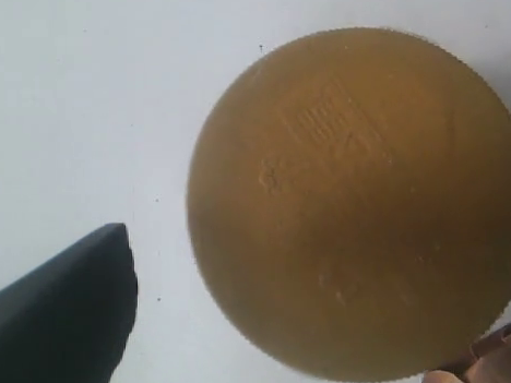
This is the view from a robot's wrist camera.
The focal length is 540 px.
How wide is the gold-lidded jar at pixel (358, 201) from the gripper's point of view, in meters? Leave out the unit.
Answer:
0.091
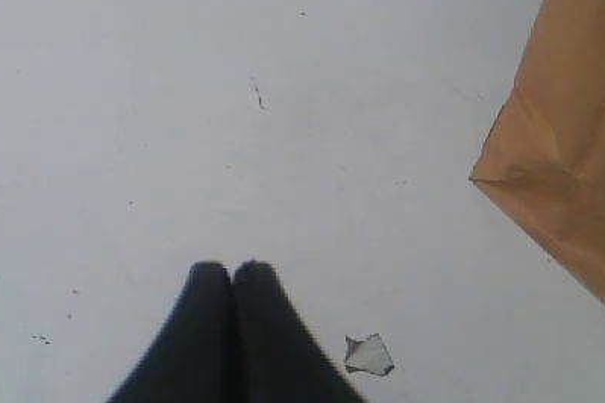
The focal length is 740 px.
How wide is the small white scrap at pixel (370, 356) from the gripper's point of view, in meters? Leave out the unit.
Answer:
0.019
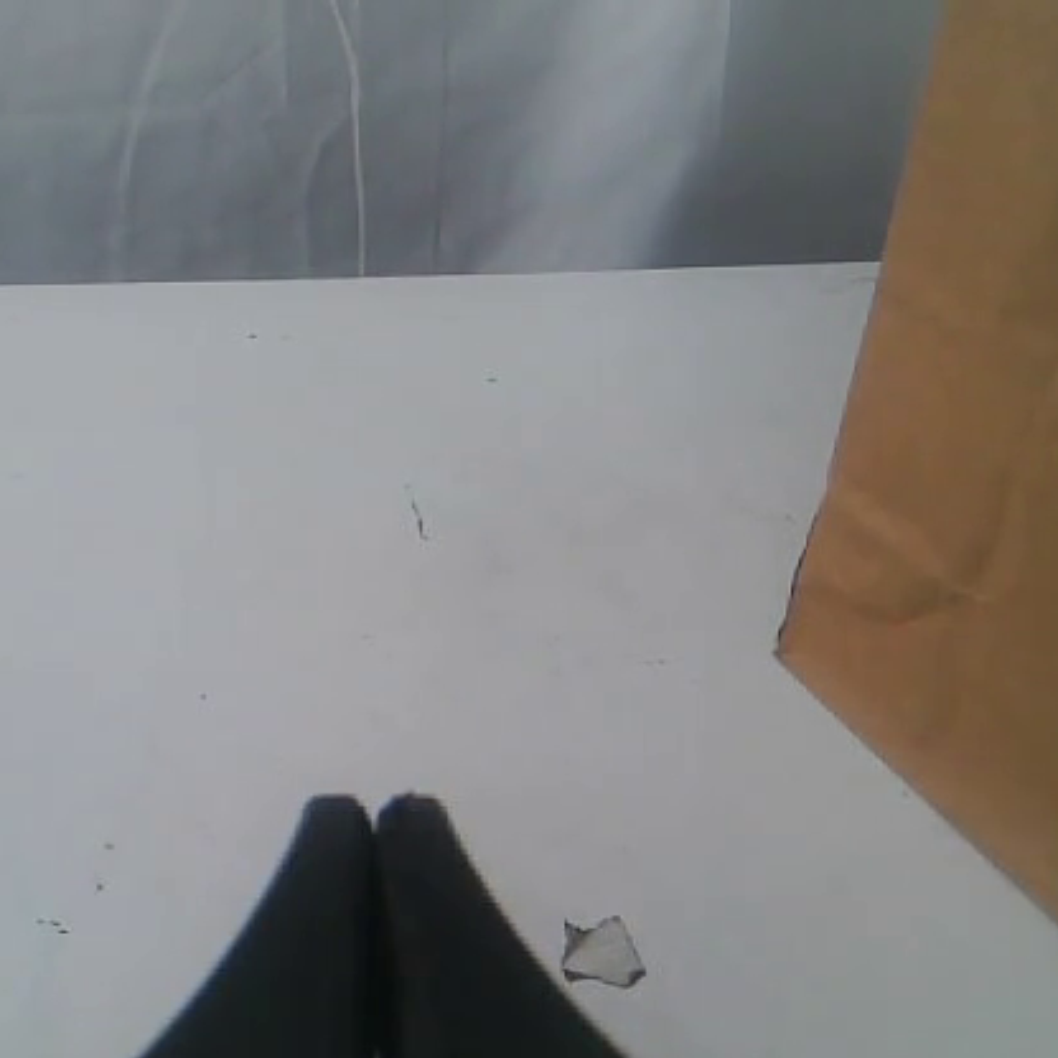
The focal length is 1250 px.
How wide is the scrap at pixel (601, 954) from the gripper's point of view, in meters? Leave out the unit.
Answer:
0.019
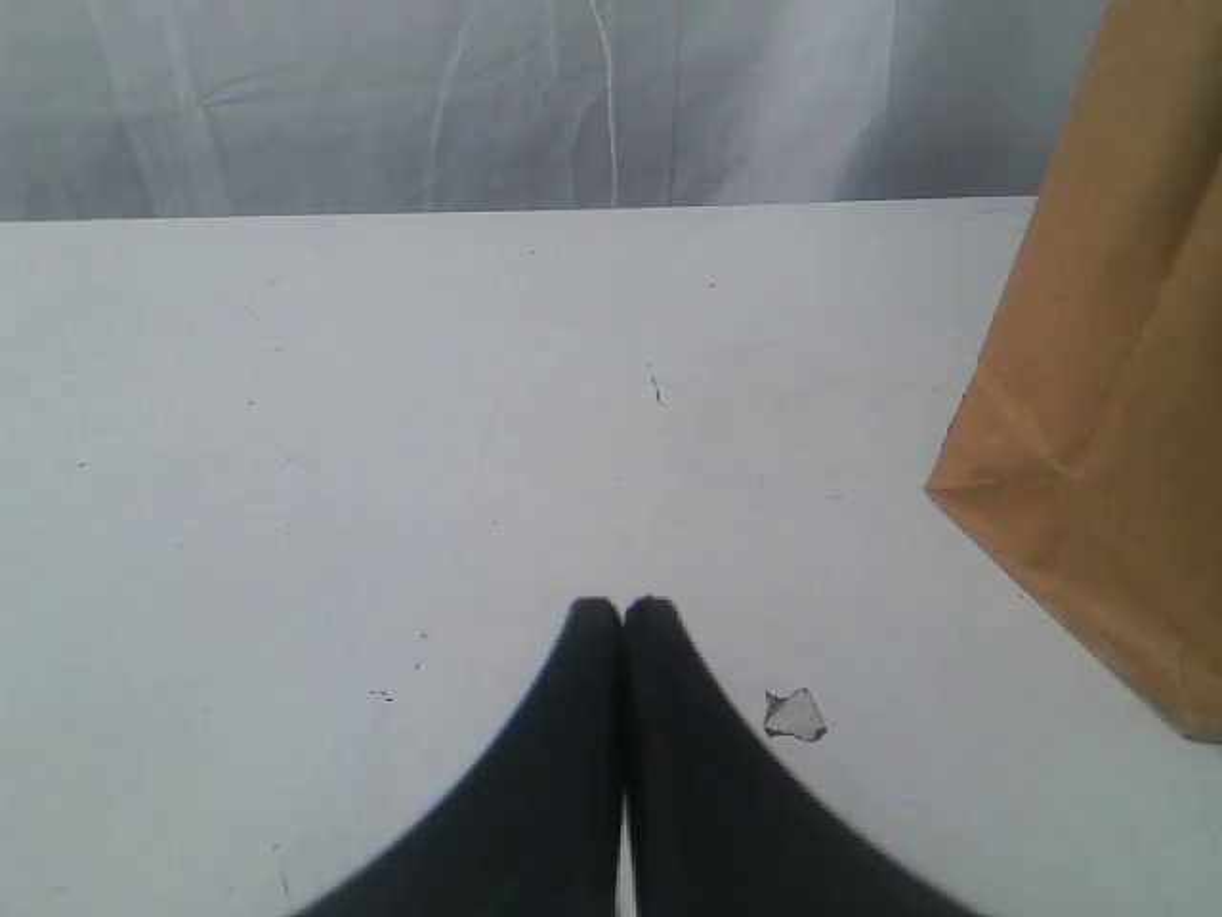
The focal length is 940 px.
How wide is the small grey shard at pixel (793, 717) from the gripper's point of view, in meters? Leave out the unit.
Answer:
0.019
